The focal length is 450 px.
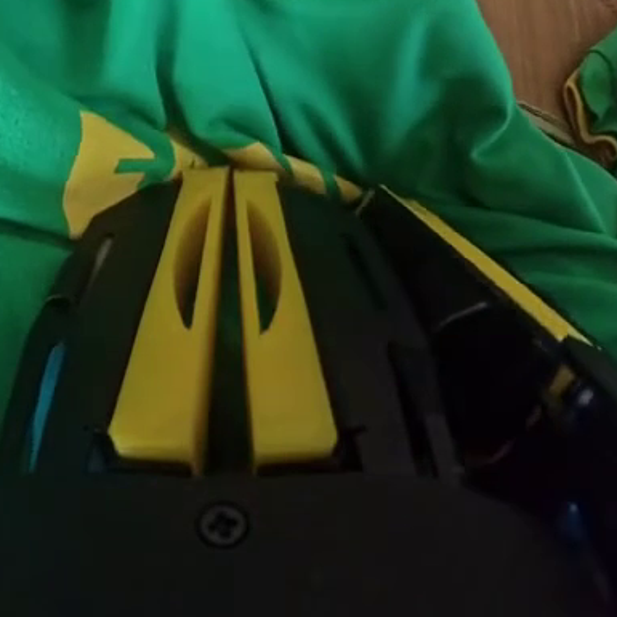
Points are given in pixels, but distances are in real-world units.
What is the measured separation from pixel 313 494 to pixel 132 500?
23mm

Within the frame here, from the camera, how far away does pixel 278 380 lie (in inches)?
3.03

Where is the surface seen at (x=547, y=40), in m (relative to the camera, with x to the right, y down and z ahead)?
(0.198, -0.192, 0.289)

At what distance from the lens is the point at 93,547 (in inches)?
2.04

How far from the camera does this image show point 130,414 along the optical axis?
2.77 inches

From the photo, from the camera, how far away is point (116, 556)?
2.04 inches

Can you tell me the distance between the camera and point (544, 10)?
290 millimetres

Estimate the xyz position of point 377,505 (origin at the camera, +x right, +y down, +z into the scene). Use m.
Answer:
(0.010, 0.027, 0.060)

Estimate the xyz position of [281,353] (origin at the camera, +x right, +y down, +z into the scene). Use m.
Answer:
(-0.005, 0.008, 0.080)

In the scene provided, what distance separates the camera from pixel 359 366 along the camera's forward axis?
0.261ft

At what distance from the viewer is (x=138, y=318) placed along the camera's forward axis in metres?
0.080

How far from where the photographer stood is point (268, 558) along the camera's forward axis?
0.179 feet

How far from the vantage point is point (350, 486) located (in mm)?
62
